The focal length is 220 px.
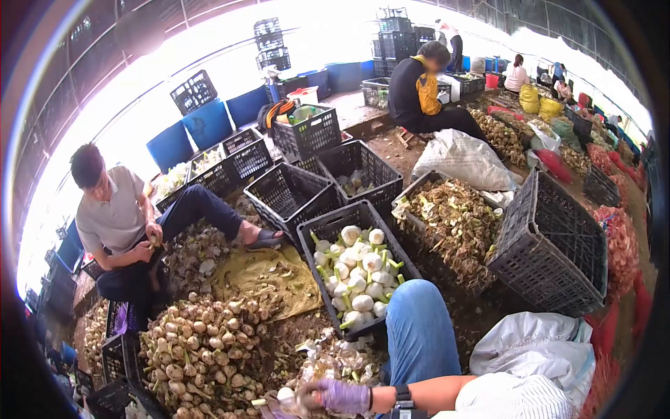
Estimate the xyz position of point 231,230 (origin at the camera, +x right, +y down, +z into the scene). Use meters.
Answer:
(-0.605, 0.088, 1.118)

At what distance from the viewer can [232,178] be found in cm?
137.4

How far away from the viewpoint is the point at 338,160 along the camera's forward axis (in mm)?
1261

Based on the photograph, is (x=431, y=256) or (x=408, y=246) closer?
(x=431, y=256)

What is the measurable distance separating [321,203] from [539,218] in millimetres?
856

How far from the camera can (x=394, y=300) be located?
0.474 metres

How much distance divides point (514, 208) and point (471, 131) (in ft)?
4.018

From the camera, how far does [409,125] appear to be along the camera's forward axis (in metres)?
1.381

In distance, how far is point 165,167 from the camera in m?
2.157

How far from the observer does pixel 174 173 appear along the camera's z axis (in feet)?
4.170

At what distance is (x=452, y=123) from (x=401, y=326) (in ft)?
5.008

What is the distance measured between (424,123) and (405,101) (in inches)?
7.97

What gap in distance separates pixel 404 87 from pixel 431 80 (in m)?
0.210

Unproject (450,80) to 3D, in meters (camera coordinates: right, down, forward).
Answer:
(1.479, -1.765, 2.113)

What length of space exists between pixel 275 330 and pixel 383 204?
0.743 meters

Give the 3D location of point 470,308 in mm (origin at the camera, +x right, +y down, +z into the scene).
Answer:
(536, 377, 681)

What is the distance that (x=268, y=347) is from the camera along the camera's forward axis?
720mm

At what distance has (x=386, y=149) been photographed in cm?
160.7

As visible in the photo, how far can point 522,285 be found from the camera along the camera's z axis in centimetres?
43.1
